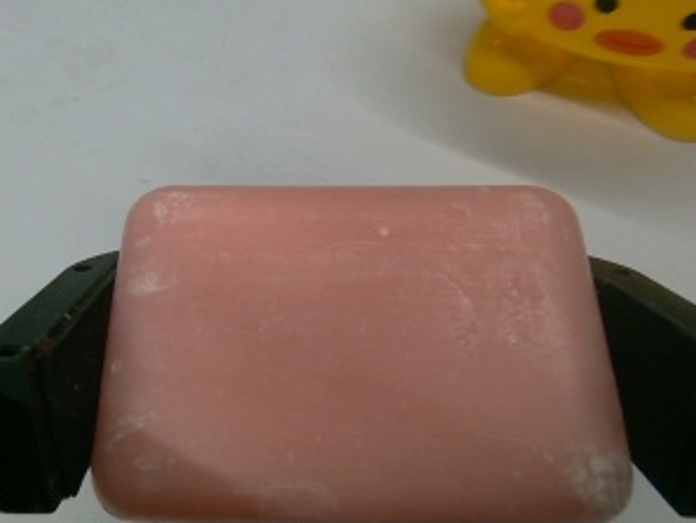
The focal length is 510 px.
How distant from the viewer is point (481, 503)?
6.8 centimetres

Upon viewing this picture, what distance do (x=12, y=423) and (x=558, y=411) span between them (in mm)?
71

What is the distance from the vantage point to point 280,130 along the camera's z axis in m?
0.180

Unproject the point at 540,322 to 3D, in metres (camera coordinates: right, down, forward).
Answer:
(0.027, 0.009, 0.076)

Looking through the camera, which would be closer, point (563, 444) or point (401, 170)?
point (563, 444)

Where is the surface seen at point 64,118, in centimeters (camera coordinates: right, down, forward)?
(-10.8, -5.4, 18.4)

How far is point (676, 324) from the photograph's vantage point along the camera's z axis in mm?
73

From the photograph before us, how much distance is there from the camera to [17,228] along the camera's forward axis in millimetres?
161

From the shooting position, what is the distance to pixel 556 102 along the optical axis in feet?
0.610

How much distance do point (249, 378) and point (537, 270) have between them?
0.045 m

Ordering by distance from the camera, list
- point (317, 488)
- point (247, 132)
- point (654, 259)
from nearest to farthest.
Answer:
point (317, 488) < point (654, 259) < point (247, 132)

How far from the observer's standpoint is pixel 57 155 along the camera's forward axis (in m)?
0.176

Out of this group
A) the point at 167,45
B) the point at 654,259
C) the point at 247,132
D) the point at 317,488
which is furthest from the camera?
the point at 167,45

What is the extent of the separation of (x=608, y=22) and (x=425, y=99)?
62mm

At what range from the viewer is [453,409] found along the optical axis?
0.071m

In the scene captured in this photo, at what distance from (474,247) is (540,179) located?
103 mm

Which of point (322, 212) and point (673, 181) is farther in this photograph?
point (673, 181)

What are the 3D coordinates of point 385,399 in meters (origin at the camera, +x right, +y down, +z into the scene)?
(0.005, 0.019, 0.071)

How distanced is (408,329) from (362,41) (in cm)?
15.9

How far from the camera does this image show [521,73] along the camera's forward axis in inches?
7.14

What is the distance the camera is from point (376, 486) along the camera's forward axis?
6.7 cm

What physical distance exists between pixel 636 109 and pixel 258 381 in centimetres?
17.0

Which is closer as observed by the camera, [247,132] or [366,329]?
[366,329]
